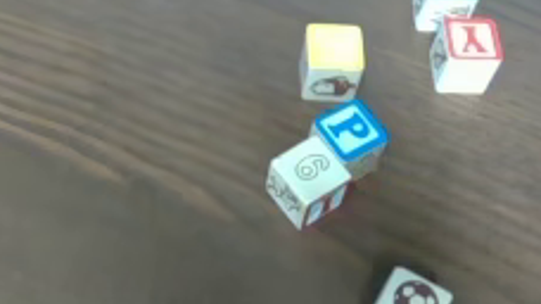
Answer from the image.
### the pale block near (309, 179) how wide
39 millimeters.

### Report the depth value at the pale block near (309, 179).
381 millimeters.

